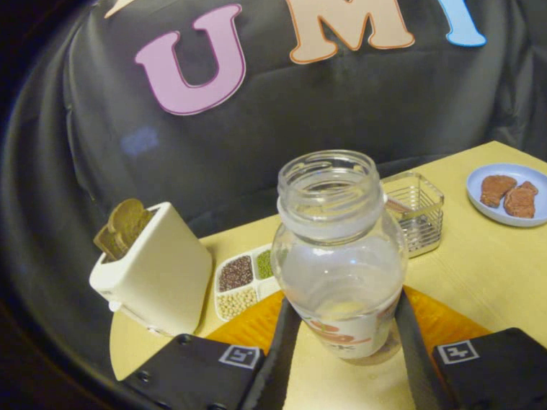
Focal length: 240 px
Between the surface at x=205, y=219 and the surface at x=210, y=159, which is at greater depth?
the surface at x=205, y=219
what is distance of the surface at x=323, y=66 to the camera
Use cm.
45.5 centimetres
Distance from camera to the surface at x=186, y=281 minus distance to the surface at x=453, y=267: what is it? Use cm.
9.8 centimetres
